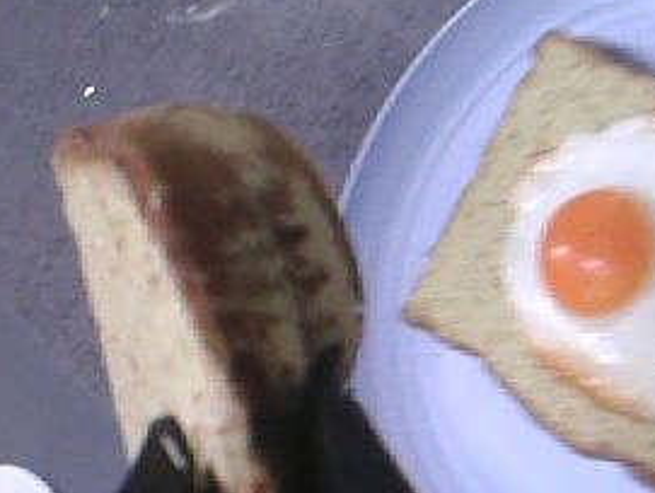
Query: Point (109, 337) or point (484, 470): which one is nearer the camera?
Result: Point (109, 337)
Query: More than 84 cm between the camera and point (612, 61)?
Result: No
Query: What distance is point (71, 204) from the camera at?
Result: 12.8 cm
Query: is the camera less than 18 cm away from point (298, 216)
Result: Yes
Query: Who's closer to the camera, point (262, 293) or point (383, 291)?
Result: Point (262, 293)
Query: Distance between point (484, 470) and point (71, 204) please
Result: 27.2 cm
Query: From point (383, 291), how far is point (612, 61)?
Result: 12.0 cm
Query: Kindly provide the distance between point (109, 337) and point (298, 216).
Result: 2.9 cm
